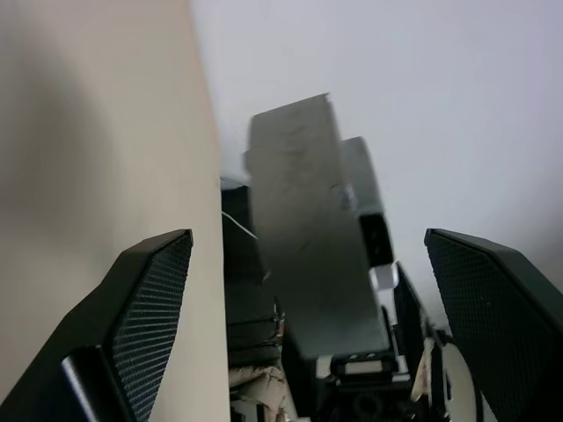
Identify the one closer to the camera: the surface at (489, 272) or the surface at (318, 157). -> The surface at (489, 272)
How far does the camera sit from the surface at (328, 336)? -> 3.9 inches
How much distance separates the camera from the surface at (352, 330)? -> 3.9 inches
What is the true 3D distance from the surface at (352, 330) to the surface at (503, 265)? -> 1.7 inches
Is the surface at (456, 281) less than 5 inches out from the lens? -> Yes
